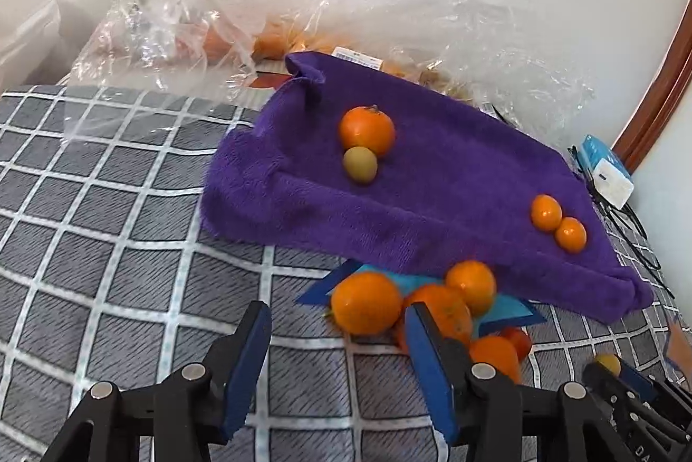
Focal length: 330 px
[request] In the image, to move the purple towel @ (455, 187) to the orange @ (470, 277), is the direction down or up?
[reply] down
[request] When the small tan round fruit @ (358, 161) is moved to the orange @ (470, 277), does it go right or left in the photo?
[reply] right
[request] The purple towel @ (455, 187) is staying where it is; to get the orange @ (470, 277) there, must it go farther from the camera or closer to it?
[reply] farther
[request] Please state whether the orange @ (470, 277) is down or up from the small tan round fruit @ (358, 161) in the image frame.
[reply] down
